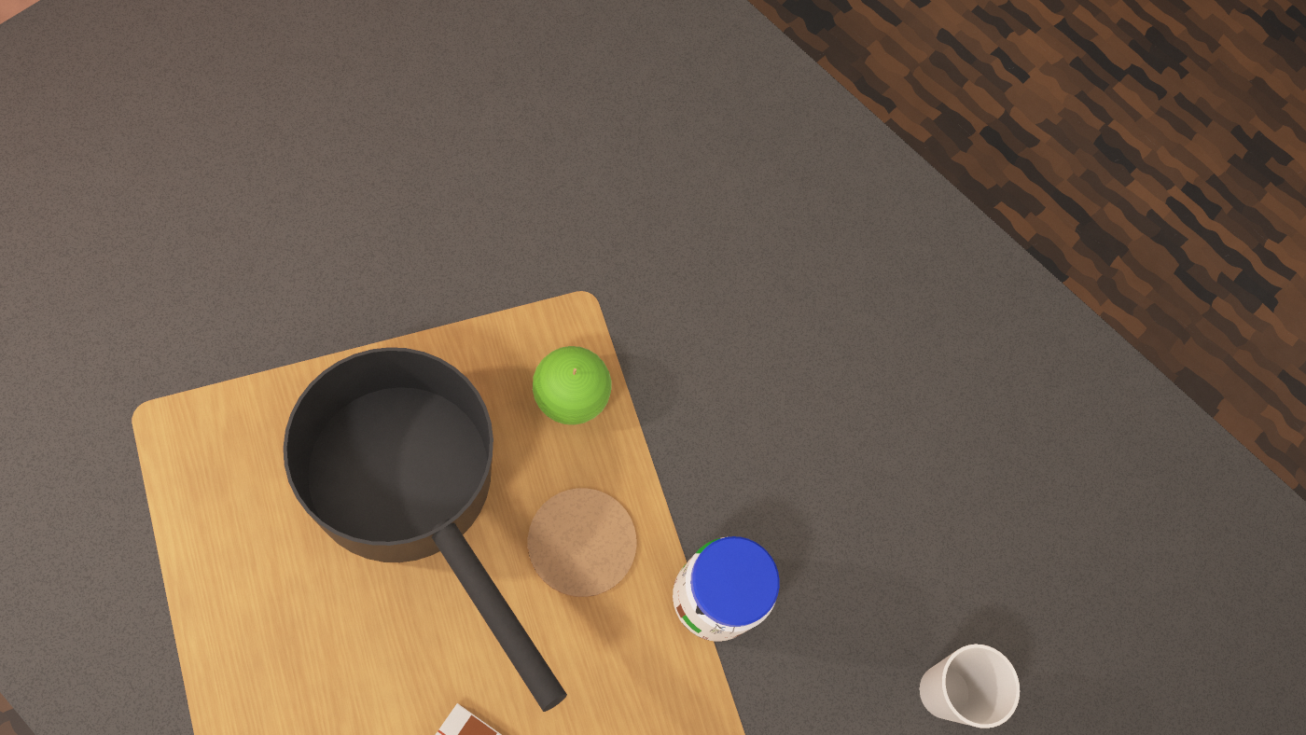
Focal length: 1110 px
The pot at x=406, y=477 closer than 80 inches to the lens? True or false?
true

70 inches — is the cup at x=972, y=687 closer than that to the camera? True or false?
true

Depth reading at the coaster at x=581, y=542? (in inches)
39.6

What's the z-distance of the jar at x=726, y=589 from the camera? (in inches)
35.9

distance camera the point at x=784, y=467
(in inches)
41.7

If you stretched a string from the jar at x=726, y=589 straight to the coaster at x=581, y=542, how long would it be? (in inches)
6.2

